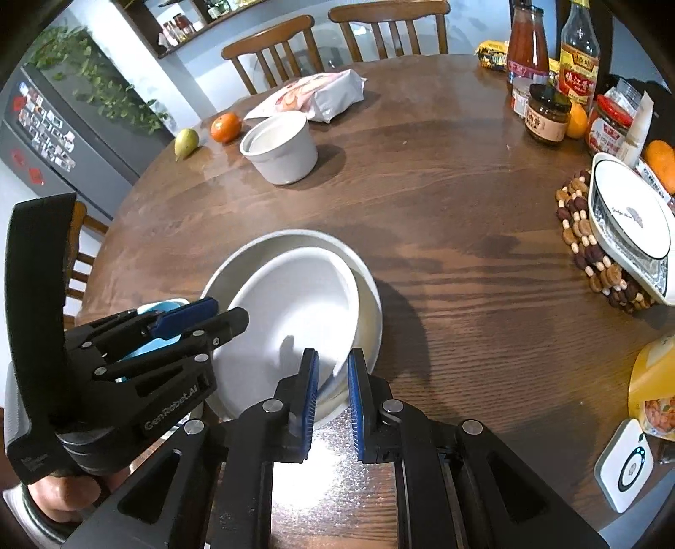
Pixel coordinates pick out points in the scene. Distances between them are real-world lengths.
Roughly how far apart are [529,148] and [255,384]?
386 mm

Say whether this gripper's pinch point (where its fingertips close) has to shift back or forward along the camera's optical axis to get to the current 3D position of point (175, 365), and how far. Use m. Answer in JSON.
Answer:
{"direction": "back", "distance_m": 0.032}

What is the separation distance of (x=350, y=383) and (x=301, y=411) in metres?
0.03

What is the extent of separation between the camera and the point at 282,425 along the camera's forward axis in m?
0.07

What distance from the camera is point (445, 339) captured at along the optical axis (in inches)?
7.09

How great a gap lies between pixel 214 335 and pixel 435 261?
0.577 feet

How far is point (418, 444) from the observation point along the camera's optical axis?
6.0 cm

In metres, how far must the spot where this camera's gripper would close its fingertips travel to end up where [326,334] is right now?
0.04

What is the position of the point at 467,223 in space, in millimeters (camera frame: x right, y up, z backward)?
(120, 60, -210)

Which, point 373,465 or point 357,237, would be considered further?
point 357,237

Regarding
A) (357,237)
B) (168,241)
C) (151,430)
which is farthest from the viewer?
(168,241)

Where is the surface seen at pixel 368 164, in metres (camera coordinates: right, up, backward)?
(0.037, 0.142, -0.273)

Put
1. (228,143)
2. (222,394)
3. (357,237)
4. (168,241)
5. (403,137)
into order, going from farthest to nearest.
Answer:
(228,143) > (168,241) > (403,137) > (357,237) > (222,394)

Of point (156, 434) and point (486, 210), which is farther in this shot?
point (486, 210)

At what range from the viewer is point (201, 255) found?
29.7 centimetres

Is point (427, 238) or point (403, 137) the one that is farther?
point (403, 137)

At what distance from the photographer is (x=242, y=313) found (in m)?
0.16

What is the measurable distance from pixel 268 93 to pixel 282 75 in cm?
67.1

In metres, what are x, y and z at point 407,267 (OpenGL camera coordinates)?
(0.061, 0.018, -0.212)

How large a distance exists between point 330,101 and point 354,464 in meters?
0.42

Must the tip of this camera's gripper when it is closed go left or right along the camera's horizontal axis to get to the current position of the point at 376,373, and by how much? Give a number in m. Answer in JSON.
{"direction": "right", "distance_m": 0.030}

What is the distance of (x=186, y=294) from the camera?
0.28m

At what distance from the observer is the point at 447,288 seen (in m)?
0.19

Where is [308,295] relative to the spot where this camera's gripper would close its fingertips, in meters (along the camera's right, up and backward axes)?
(-0.020, 0.032, -0.047)

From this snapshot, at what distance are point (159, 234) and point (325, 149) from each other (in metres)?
0.30

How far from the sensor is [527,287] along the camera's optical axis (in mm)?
172

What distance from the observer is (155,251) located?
1.129ft
